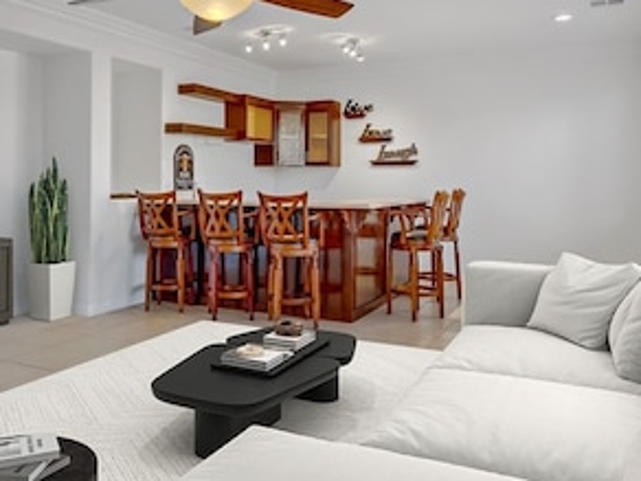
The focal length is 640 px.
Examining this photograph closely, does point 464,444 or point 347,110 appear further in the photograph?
point 347,110

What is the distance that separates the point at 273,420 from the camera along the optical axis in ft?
10.4

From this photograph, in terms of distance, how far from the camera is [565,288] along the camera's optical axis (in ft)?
10.7

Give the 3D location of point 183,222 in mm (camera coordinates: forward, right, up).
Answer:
(6214, -1366, 184)

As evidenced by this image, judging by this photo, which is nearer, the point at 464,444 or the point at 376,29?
the point at 464,444

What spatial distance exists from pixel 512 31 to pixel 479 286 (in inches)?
137

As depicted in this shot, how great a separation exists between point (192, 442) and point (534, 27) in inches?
192

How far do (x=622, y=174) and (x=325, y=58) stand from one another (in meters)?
3.34

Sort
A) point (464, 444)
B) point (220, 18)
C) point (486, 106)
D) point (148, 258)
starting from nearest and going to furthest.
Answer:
point (464, 444) < point (220, 18) < point (148, 258) < point (486, 106)

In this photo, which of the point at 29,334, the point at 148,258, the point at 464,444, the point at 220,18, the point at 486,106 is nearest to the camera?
the point at 464,444

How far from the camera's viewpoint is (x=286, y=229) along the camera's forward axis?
17.2 feet

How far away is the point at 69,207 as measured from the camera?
216 inches

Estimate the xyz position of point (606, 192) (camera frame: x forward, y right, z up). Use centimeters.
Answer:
(698, 290, 53)

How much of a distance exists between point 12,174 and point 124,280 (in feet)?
4.65

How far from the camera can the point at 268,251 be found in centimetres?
540

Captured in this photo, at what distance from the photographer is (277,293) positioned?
5.30 metres

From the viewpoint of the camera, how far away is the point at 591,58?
6894 mm

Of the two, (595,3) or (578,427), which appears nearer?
(578,427)

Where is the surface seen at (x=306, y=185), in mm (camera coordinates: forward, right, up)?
(8486, -221, 746)

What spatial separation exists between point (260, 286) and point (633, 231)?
12.7ft

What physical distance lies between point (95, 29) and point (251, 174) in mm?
3441

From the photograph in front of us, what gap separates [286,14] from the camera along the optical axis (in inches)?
208

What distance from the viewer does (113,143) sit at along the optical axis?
6793 millimetres
